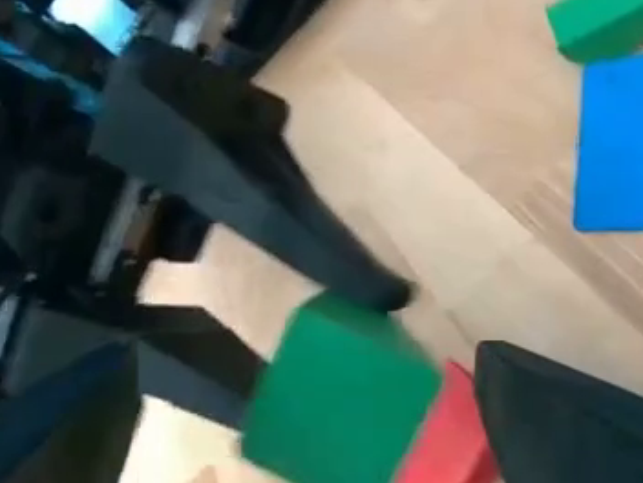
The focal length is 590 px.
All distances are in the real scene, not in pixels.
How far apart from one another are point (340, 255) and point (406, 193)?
191mm

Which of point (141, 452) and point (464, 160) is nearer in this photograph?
point (464, 160)

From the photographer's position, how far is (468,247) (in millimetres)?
268

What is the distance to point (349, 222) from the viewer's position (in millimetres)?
325

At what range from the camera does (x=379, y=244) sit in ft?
1.00

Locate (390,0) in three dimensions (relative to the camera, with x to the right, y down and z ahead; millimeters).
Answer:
(45, -162, 414)

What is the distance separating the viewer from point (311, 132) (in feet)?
1.29

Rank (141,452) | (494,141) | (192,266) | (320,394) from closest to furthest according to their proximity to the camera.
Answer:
(320,394) < (494,141) < (141,452) < (192,266)

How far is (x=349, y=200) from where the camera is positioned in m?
0.33

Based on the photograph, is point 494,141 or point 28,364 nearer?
point 28,364

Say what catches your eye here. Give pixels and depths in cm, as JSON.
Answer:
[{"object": "red block", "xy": [444, 461], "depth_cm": 20.6}]

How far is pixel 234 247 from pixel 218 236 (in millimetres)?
26

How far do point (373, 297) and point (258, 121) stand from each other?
6.3cm

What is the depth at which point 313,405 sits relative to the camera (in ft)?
0.34

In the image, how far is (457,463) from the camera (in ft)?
0.67

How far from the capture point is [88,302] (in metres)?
0.16

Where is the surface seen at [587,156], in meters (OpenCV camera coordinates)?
(0.101, -0.032, 0.239)
